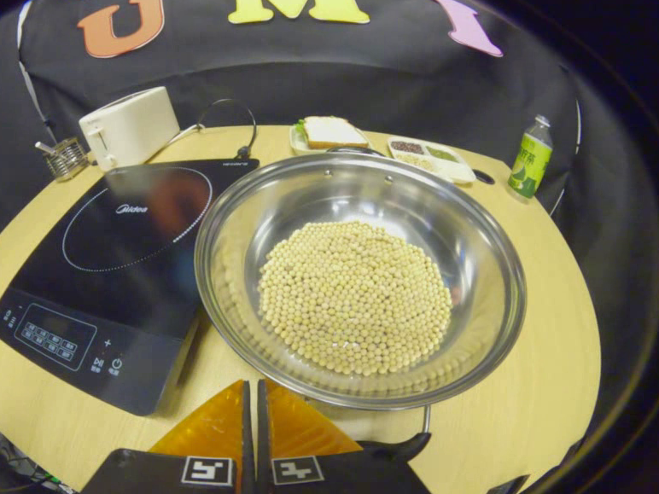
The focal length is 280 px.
What distance is the induction cooktop at (111, 263) from the camera at? No need to be exact. 20 centimeters
between the pot at (358, 279) and the spot at pixel (172, 305) which is further from camera The pot at (358, 279)
Estimate depth: the spot at pixel (131, 200). No need to be exact. 27 centimeters
What is the distance between the camera and the spot at pixel (84, 106)? No need to be exact. 47 centimeters
Given the spot at pixel (330, 334) and the spot at pixel (335, 280), return the one farther from the camera. The spot at pixel (335, 280)
which is deeper the spot at pixel (200, 438) or the spot at pixel (439, 311) The spot at pixel (439, 311)
